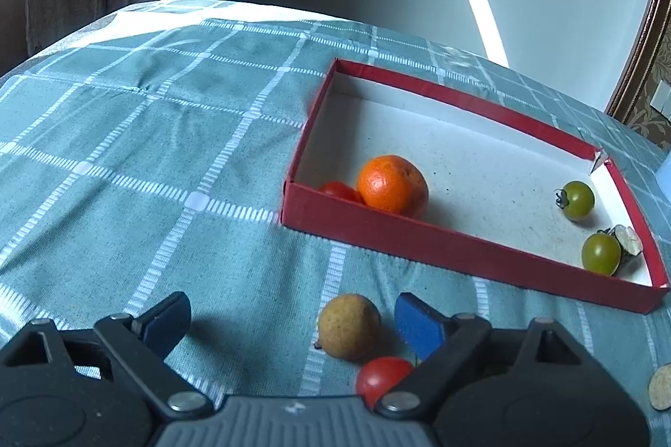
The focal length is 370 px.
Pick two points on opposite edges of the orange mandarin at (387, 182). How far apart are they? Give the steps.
Physical size ~ 4.2 cm
Edges: (358, 174), (427, 194)
Size in the image = sqrt((427 - 358)**2 + (194 - 174)**2) = 72 px
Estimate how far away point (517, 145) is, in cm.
31.4
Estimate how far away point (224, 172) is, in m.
0.23
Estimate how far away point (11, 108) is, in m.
0.27
